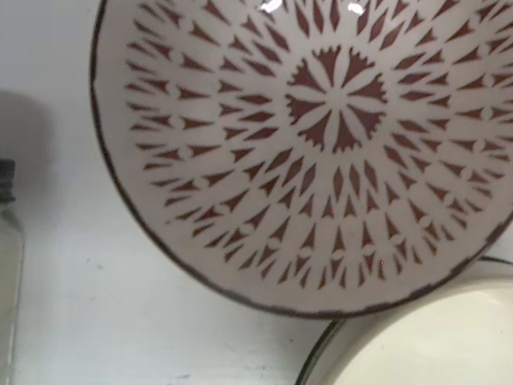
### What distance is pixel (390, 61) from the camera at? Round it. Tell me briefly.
The depth is 0.16 metres.

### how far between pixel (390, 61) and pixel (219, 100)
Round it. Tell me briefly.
The distance is about 0.06 metres.

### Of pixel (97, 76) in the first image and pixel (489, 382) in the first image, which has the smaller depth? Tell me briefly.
Pixel (97, 76) in the first image is closer.

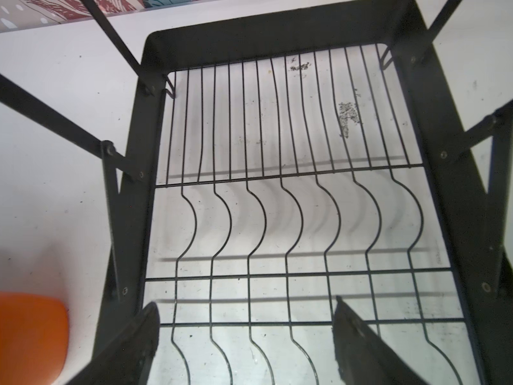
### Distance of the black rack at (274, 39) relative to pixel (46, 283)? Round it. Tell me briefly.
Just about 0.37 metres.

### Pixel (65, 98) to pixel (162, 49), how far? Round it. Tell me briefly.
Best guess: 0.19 metres.

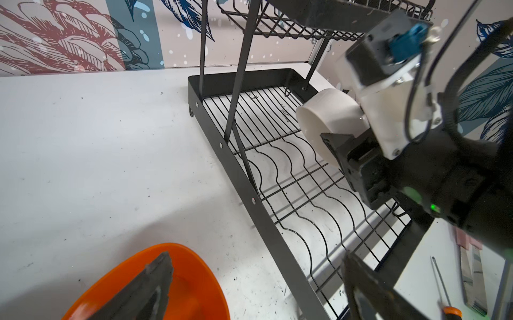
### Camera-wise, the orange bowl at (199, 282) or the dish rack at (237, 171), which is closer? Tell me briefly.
The orange bowl is the nearer one.

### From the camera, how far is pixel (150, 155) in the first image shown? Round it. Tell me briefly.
0.15 metres, roughly.

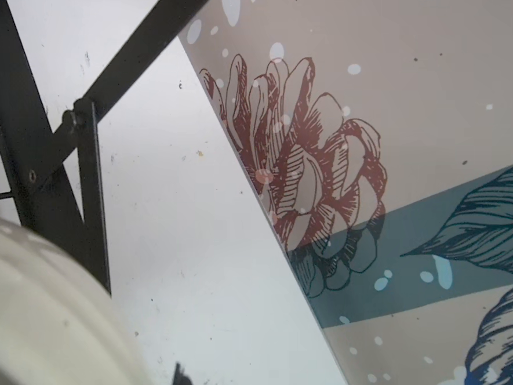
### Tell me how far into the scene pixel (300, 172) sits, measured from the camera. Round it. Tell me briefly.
Estimated at 0.45 metres.

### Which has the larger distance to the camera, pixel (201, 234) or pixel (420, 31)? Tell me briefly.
That's pixel (420, 31).

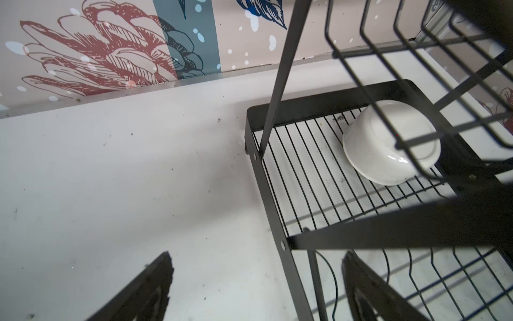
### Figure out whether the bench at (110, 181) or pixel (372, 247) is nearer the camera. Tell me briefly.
Pixel (372, 247) is nearer.

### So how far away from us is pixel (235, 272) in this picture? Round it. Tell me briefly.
It's about 0.21 metres away.

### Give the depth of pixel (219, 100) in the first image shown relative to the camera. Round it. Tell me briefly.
That's 0.16 metres.

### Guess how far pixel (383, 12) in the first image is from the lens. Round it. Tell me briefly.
The depth is 0.16 metres.

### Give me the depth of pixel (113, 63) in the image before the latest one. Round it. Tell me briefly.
Pixel (113, 63) in the image before the latest one sits about 0.12 metres away.

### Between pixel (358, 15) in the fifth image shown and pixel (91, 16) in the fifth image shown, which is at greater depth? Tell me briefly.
Looks like pixel (358, 15) in the fifth image shown.

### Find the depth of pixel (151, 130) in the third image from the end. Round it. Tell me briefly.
That's 0.33 metres.

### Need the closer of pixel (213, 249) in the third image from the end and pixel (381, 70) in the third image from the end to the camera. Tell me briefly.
The nearer one is pixel (381, 70) in the third image from the end.

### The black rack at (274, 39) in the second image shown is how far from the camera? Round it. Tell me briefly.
Somewhere near 0.25 metres.

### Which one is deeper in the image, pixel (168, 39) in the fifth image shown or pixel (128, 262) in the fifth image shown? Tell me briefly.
Pixel (168, 39) in the fifth image shown is the more distant one.

